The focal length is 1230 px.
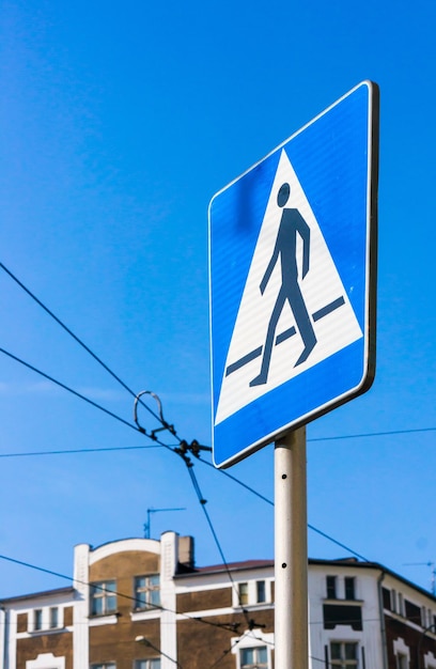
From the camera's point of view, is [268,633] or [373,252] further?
[268,633]

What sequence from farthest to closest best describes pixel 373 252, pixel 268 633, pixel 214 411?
pixel 268 633 → pixel 214 411 → pixel 373 252

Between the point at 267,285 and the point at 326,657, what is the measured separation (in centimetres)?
4916

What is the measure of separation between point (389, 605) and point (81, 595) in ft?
44.9

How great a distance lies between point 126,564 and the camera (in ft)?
179

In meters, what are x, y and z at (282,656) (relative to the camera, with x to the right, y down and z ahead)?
(0.17, 0.83, 3.18)

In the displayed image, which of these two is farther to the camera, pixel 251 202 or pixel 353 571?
pixel 353 571

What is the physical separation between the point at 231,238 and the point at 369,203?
705 millimetres

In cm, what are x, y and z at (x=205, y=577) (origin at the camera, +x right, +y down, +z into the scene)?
(-53, 1042, 5275)

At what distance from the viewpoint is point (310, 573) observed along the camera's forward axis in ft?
168

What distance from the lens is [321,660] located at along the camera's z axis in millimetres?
50250

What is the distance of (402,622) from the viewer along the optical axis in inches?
2132

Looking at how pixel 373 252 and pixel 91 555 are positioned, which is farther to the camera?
pixel 91 555

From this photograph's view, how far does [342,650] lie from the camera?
5128cm

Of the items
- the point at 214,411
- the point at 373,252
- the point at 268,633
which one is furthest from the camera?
the point at 268,633

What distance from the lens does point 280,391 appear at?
338cm

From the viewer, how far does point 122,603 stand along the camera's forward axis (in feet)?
178

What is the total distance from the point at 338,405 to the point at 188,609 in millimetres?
50576

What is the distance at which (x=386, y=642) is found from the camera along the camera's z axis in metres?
52.2

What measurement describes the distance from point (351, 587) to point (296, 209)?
50364mm

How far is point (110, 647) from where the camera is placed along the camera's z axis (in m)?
53.4

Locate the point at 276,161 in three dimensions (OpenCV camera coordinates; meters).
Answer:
(0.18, -0.52, 3.72)

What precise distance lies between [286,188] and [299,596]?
3.86ft
